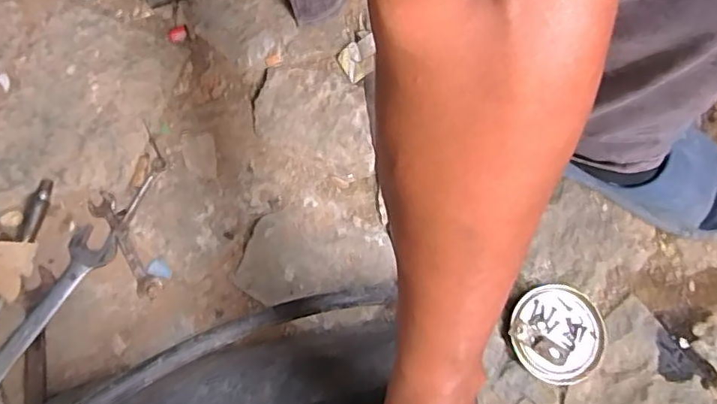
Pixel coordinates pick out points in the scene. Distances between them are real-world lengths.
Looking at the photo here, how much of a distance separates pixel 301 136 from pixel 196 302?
230mm

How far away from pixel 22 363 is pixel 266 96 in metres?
0.419

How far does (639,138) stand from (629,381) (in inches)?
11.34

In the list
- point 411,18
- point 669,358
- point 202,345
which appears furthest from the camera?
point 669,358

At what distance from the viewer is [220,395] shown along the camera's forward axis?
0.499m

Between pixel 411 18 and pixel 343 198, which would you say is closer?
pixel 411 18

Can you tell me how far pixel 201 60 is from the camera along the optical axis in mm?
707

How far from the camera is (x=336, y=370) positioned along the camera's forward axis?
1.617 ft

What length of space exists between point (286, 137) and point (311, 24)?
147 millimetres

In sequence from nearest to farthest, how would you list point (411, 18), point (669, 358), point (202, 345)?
point (411, 18) → point (202, 345) → point (669, 358)

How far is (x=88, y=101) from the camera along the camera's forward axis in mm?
677

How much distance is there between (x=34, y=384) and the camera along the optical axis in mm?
643

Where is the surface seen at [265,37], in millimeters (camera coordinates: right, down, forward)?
(-117, -205, 697)

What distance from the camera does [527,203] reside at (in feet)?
0.794

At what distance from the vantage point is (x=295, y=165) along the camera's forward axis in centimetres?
69.3

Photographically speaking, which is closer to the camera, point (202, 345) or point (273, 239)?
point (202, 345)

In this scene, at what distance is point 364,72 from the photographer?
2.284 ft

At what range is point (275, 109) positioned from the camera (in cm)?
68.1

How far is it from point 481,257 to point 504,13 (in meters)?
0.107

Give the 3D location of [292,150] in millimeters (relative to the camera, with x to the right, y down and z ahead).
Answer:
(-81, -63, 685)

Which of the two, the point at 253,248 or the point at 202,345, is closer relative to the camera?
the point at 202,345

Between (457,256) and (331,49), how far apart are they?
0.501m

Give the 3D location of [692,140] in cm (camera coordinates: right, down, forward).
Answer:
(37.2, -6.9, 63.2)
